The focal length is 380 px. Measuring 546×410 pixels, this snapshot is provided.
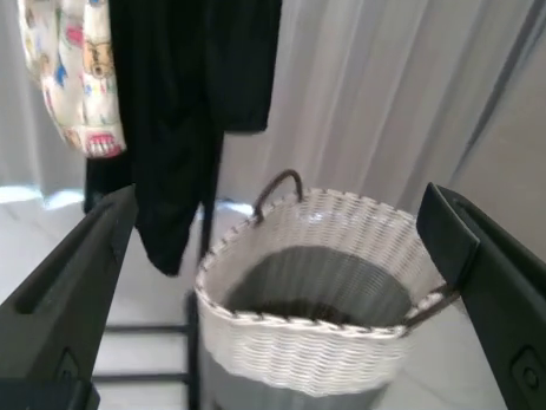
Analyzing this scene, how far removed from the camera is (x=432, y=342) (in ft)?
3.68

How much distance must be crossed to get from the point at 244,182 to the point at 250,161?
3.60 inches

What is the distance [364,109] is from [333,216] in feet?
2.15

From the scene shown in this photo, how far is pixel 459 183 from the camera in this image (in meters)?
1.40

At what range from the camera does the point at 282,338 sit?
48.8cm

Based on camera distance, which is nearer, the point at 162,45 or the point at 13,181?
the point at 162,45

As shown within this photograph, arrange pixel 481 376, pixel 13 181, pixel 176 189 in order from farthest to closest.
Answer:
pixel 13 181, pixel 481 376, pixel 176 189

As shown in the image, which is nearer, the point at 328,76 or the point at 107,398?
the point at 107,398

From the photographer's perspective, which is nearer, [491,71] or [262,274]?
[262,274]

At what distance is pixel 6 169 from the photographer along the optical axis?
1.21m

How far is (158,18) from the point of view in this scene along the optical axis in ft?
1.70

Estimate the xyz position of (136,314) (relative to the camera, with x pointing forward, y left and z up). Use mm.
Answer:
(988, 367, -294)

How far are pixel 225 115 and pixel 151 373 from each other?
622 mm

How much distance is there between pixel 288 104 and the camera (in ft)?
4.27

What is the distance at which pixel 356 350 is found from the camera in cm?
49.2

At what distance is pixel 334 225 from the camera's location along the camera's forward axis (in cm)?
84.0

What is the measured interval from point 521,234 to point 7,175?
165.9cm

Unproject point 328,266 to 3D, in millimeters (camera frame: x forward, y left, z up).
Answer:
(886, -127, -143)

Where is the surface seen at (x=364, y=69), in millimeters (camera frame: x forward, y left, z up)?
(1276, -303, 450)

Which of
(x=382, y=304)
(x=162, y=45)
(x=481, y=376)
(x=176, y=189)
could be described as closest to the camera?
(x=162, y=45)

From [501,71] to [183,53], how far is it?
1.24 meters

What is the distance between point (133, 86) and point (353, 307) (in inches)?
26.75

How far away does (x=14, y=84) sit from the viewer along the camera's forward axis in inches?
42.27
